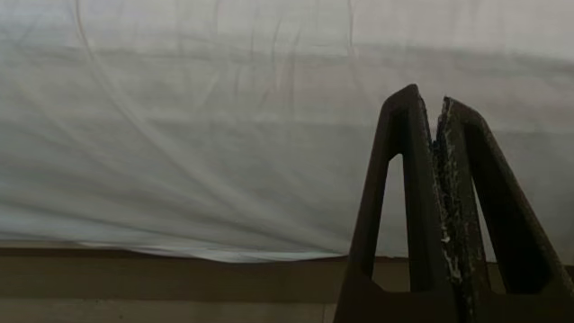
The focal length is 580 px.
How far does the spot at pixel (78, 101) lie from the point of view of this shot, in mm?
422
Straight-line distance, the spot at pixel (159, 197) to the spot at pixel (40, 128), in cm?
9.4
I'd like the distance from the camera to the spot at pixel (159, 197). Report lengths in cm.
47.6
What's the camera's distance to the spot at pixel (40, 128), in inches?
17.4
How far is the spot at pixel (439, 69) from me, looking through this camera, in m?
0.350
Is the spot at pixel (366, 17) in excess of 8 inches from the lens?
Yes
